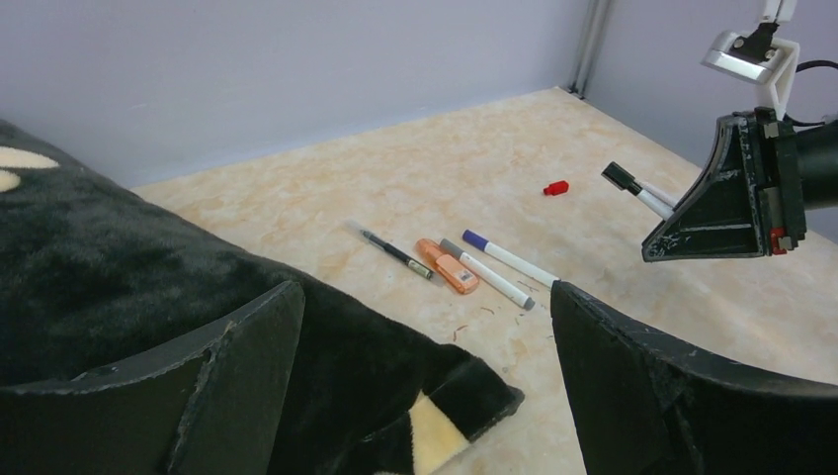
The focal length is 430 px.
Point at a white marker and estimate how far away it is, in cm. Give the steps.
Location: (498, 282)
Endpoints: (441, 241), (533, 307)
Span in the image = √((533 - 441)² + (307 - 241)²) = 113 px
Physical span ≈ 12.3 cm
Distance = focal length · physical span / span in the image = 430 · 12.3 / 113 = 46.8 cm
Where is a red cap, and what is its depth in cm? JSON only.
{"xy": [559, 187], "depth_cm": 55.9}
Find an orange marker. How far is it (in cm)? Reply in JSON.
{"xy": [444, 262], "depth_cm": 44.8}
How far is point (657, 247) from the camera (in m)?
0.35
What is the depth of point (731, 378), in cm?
6.9
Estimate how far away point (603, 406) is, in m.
0.10
